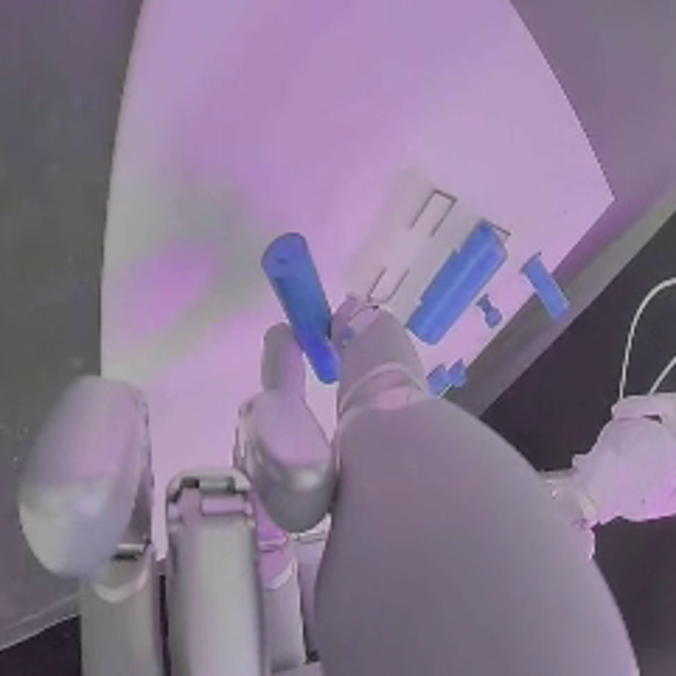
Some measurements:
Which is nearer to the camera, would you say: the spot at pixel x=444, y=49 or the blue block seen at x=458, y=279? Answer: spot at pixel x=444, y=49
Which would the camera see as farther away: the spot at pixel x=668, y=413 or the spot at pixel x=248, y=65? Answer: spot at pixel x=668, y=413
Along the viewing direction, how far away is the spot at pixel x=424, y=175? Report lengths in cm. No need to be exact. Number only. Answer: 16
Find the distance between the spot at pixel x=197, y=321 and the camera. Report lengths in cm. No need to be exact. Number only. Answer: 15
I'd like to know which is nearer the camera: the spot at pixel x=495, y=51 or the spot at pixel x=419, y=301. Answer: spot at pixel x=495, y=51
Length of the straight line joining the spot at pixel x=197, y=321 and the blue block seen at x=458, y=279? Report lengths in cm. No need to be exact. Number only. Answer: 13
